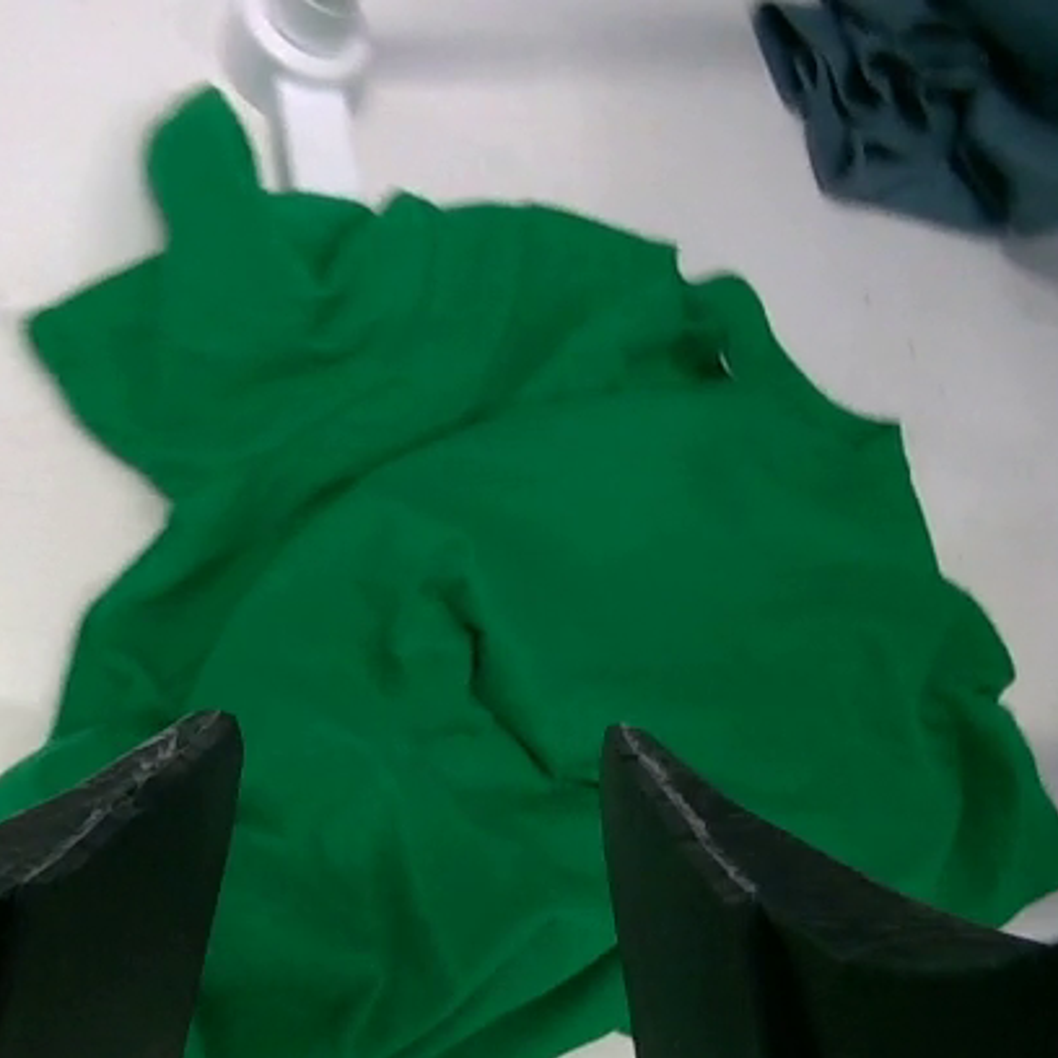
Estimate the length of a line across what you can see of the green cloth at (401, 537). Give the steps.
Physical span ≈ 37.2 cm
Edges: (214, 94), (609, 1031)
Span in the image = sqrt((609 - 214)^2 + (1031 - 94)^2) = 1017 px
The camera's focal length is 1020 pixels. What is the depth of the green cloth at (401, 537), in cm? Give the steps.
Distance = focal length * physical span / span in the image = 1020 * 37.2 / 1017 = 37.3 cm
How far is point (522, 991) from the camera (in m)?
0.33
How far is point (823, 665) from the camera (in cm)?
42.4
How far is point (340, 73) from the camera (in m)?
0.41
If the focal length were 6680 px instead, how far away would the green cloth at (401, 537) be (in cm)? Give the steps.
Distance = focal length * physical span / span in the image = 6680 * 37.2 / 1017 = 244.3 cm
